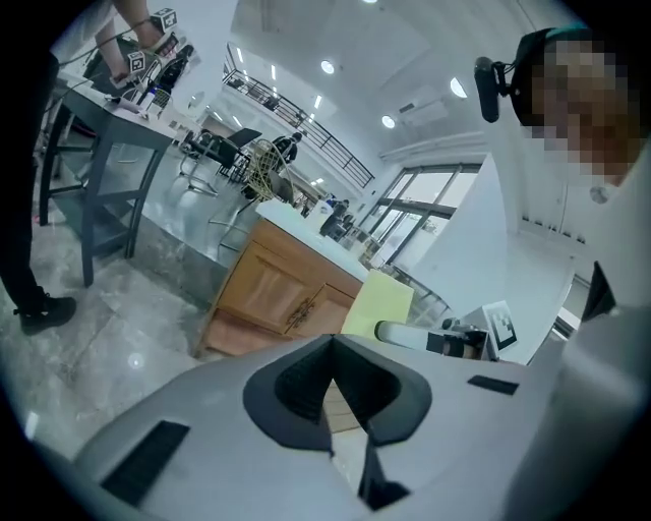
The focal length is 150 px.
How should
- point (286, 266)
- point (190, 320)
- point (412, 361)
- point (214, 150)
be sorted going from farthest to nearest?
point (214, 150) > point (190, 320) > point (286, 266) > point (412, 361)

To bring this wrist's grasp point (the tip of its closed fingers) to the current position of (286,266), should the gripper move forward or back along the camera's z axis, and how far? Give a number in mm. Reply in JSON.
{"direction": "forward", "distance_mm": 343}

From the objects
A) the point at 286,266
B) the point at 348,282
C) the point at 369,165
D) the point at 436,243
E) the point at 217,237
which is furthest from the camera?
the point at 369,165

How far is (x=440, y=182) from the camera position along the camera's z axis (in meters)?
3.665

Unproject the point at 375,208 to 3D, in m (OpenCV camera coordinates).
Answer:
(1.848, -2.071, 5.756)

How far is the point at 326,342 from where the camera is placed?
94mm

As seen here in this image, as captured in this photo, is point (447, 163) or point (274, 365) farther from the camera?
point (447, 163)

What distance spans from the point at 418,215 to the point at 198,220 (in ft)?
15.292

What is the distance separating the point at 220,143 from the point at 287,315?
1.956 m

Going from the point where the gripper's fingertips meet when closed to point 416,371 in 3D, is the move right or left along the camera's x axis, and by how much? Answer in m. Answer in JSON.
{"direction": "right", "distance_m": 0.031}

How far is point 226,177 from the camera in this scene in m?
3.122

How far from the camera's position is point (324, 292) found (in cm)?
52.7

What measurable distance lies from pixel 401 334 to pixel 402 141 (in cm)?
705.8

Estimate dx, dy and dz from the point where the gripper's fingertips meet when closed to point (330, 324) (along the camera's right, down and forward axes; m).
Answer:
(-0.004, 0.209, 0.492)

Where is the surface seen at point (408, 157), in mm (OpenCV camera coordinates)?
(3001, -3914, 4791)

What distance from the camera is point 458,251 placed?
2.273 m

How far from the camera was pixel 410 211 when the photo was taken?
4180mm

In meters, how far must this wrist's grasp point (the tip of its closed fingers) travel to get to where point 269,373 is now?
0.064

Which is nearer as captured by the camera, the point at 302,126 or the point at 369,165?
the point at 302,126

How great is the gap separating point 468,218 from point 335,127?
5.458 m

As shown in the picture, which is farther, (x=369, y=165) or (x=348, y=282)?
(x=369, y=165)

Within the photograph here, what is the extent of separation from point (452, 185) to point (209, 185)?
538.1 cm

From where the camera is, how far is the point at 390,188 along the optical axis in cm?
567.4

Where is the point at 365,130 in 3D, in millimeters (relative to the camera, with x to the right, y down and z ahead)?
(1432, -5087, 4875)

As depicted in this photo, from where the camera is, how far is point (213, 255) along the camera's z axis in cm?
74.8

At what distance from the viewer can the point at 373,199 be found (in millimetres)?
5925

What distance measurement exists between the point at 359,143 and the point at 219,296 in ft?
22.646
